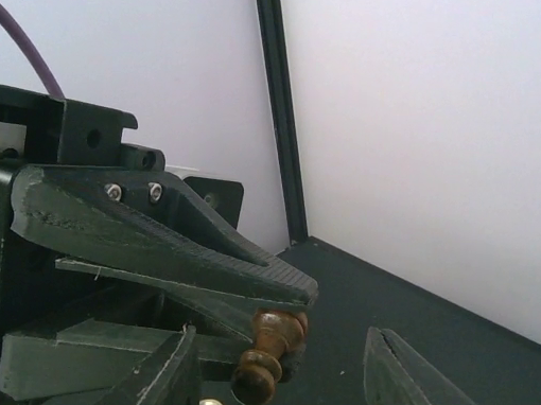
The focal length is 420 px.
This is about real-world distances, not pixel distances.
How far are the point at <210, 161> and the point at <185, 386> from each other? Answer in a sentence.
Answer: The point at <210, 161> and the point at <185, 386> sit about 66.3 cm from each other.
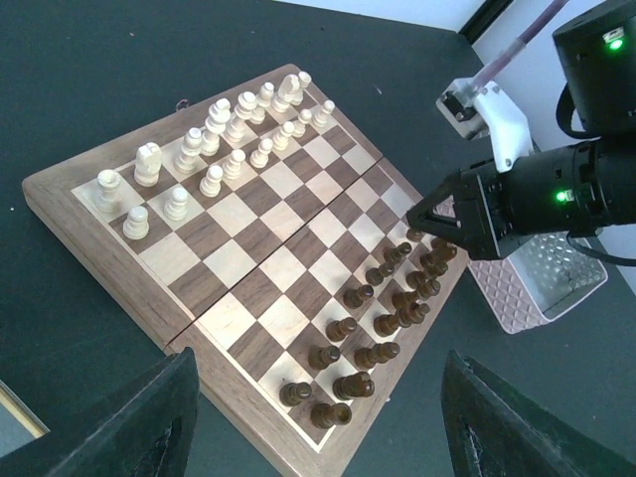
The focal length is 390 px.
How far are the point at <222, 275> and the point at <6, 151> from each other? Answer in a sentence.
Answer: The point at <222, 275> and the point at <6, 151> sit about 17.7 cm from each other.
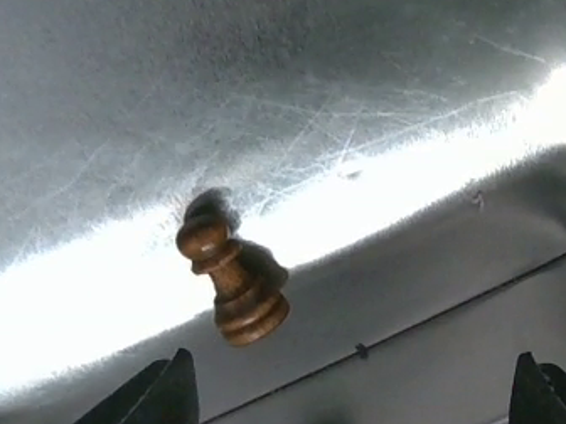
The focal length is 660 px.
How far are the point at <472, 148> and the point at <565, 369> from each other? Answer in a sentence.
Answer: The point at <472, 148> and the point at <565, 369> sit about 5.0 cm from each other.
